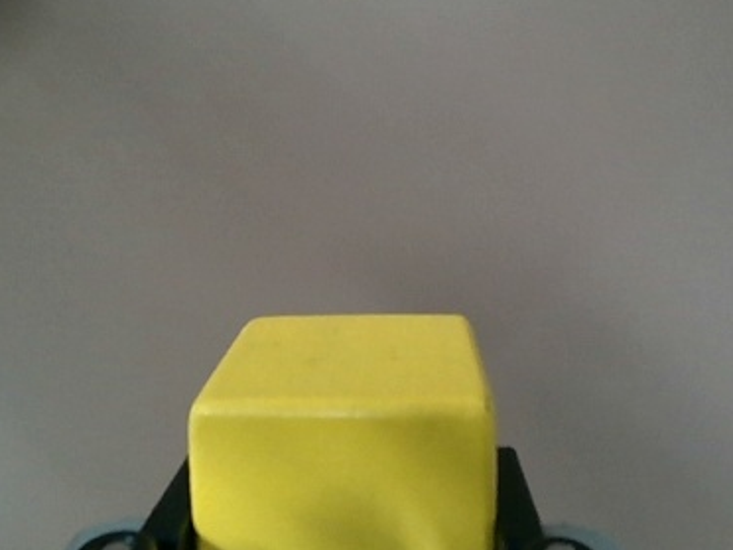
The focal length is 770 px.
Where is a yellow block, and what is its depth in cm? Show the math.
Pixel: (341, 428)
Edges: (194, 497), (494, 492)
Apparent size = √((494 - 194)² + (497 - 492)²) = 300 px
True size ≈ 4.8 cm
Depth = focal length × true size / apparent size = 770 × 4.8 / 300 = 12.3 cm
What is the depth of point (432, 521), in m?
0.123
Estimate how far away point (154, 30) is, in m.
0.477
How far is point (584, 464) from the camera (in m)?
0.516
